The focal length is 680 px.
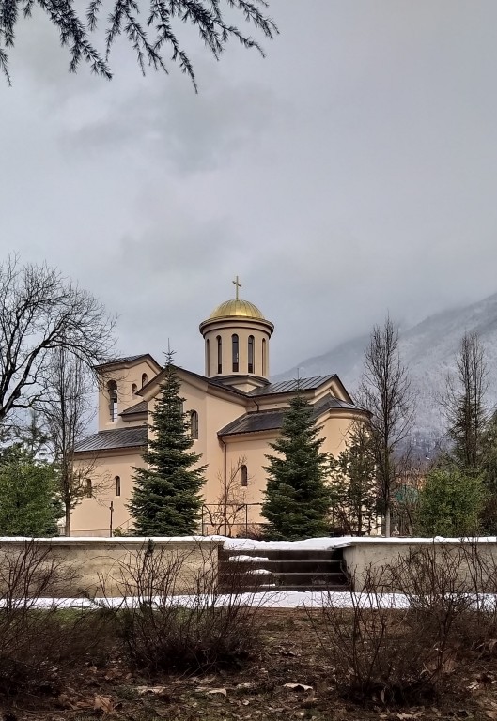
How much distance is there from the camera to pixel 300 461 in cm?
2039

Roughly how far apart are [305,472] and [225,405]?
13339mm

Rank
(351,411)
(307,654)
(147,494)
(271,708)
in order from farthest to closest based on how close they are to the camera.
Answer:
(351,411) > (147,494) > (307,654) > (271,708)

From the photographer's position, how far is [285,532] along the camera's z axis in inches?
750

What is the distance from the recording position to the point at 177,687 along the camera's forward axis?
437 cm

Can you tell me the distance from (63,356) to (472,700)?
26510 mm

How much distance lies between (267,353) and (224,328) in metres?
2.90

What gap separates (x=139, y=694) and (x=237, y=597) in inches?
40.8

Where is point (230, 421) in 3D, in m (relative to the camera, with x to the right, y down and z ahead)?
(-0.87, 2.94, 33.16)

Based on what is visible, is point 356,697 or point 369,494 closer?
point 356,697

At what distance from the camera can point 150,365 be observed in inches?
1578

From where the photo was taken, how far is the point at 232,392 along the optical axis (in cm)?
3328

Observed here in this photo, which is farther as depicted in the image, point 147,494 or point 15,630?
point 147,494

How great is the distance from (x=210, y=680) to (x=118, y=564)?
15.3 feet

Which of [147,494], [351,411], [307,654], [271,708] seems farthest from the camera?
[351,411]

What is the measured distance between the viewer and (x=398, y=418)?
70.5 feet

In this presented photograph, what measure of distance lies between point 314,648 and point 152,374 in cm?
3528

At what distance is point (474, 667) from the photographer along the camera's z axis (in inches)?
181

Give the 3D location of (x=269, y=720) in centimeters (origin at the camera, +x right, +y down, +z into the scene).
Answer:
(11, 199, 377)

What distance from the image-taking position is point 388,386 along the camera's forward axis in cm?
2105

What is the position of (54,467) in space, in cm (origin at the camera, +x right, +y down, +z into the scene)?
(-396, 217, 1391)

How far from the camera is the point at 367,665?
3.95 meters
